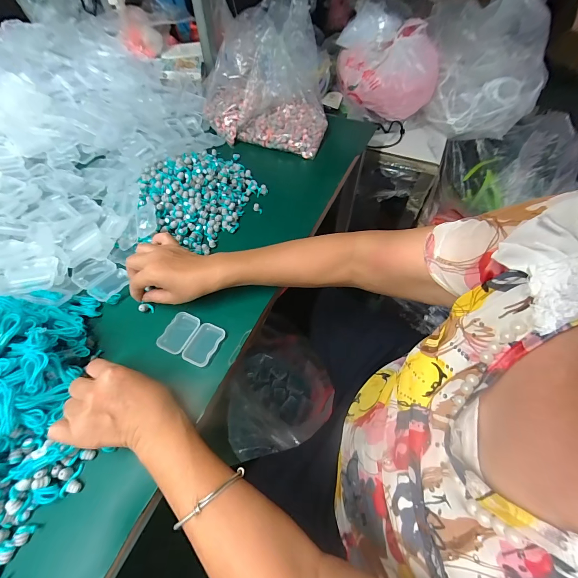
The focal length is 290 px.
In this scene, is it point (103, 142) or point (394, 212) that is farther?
point (394, 212)

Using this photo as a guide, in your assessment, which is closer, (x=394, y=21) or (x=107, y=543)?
(x=107, y=543)

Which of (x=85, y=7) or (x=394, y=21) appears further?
(x=85, y=7)

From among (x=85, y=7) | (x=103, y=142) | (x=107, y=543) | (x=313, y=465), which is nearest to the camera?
(x=107, y=543)

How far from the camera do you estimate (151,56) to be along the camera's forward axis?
2.472 feet

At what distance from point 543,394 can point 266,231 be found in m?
0.723

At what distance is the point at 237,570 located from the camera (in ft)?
0.690

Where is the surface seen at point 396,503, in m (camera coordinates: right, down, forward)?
(0.099, 0.198, 0.264)

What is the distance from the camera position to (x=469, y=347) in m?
0.260

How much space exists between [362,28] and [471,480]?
36.14 inches

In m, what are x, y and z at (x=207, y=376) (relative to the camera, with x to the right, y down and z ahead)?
(-0.104, 0.111, 0.364)

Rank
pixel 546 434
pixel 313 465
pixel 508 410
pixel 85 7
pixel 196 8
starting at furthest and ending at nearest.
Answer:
pixel 85 7 > pixel 196 8 > pixel 313 465 > pixel 508 410 > pixel 546 434

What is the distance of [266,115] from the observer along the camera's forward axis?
0.658 meters

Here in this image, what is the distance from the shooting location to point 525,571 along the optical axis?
0.151 metres

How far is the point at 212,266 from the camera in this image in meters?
0.367

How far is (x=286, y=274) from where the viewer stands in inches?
15.02

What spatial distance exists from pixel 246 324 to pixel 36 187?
495mm

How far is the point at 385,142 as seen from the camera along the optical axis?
0.811m

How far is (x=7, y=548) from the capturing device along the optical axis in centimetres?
26.1

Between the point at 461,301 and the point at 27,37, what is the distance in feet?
3.218

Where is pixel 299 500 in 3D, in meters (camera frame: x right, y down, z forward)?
(0.016, 0.320, 0.431)

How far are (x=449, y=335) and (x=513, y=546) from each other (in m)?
0.165

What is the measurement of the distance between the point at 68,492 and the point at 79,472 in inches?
0.66
